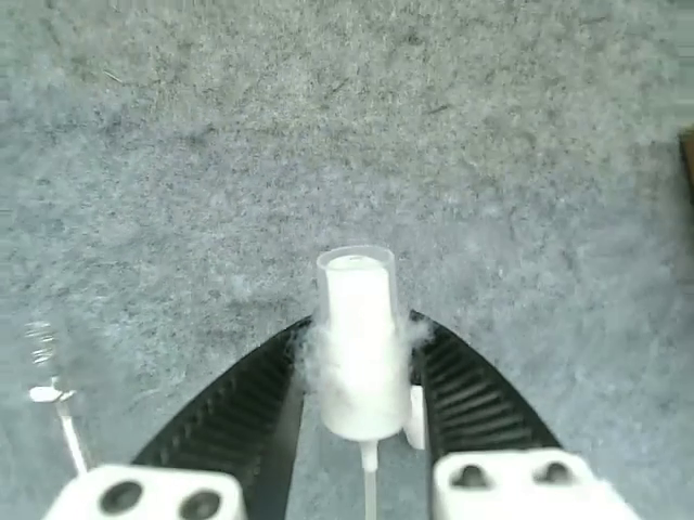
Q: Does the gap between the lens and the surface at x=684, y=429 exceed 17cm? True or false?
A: true
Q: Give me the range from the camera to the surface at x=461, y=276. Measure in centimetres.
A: 21.4cm
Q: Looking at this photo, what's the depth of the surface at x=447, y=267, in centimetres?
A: 21.2cm
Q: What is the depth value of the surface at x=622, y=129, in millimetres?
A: 208mm
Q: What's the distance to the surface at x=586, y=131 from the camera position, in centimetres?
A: 20.7cm
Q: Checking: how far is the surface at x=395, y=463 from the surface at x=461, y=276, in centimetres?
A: 9.3cm
